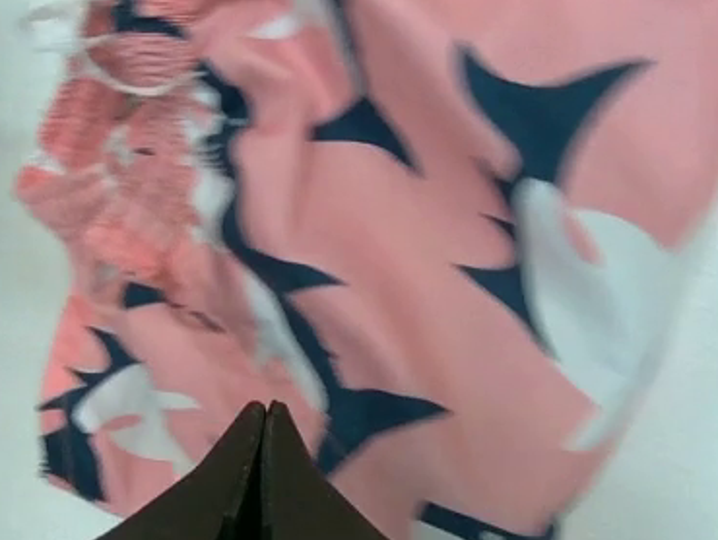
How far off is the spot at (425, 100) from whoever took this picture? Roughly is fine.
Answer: Around 10 inches.
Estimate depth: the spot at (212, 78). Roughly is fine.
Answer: Around 11 inches.
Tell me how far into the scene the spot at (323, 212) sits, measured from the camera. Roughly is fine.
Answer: Around 11 inches.
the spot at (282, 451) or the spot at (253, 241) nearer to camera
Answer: The spot at (282, 451).
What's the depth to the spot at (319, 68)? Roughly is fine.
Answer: Around 11 inches.
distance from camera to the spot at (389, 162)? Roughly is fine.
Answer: Around 10 inches.
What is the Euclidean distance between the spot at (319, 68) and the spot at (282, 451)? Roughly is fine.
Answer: Around 7 inches.
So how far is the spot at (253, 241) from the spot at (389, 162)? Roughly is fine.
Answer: Around 2 inches.
